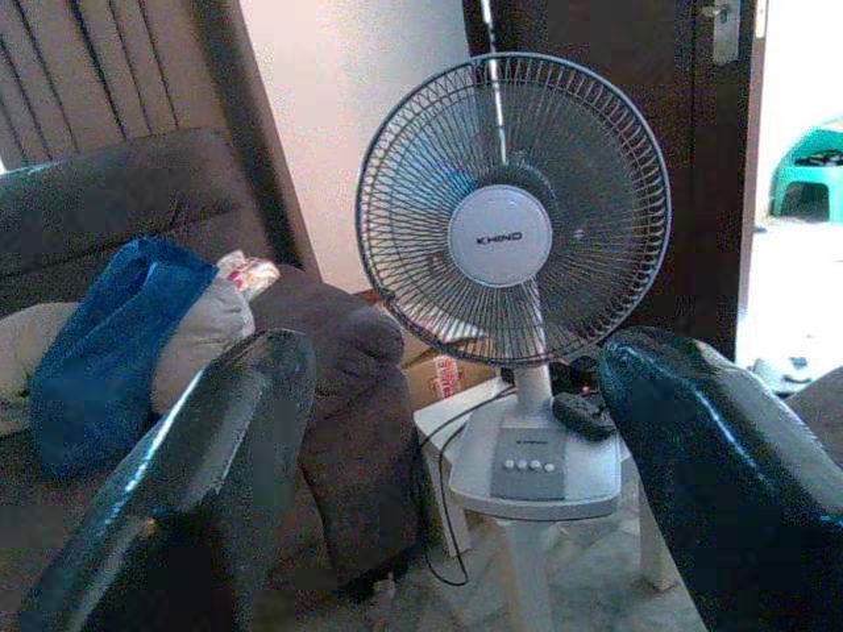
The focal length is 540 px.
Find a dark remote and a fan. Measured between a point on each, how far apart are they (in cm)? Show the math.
Dark remote: at (574, 411), depth ≈ 76.9 cm
Fan: at (514, 191), depth ≈ 51.8 cm
Difference across the image ≈ 29.2 cm
Depth difference = 76.9 − 51.8 = 25.1 cm
Straight-line distance = √(difference across the image² + depth difference²) = √(29.2² + 25.1²) = 38.5 cm
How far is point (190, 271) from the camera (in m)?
0.905
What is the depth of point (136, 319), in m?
0.818
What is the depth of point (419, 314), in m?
0.652
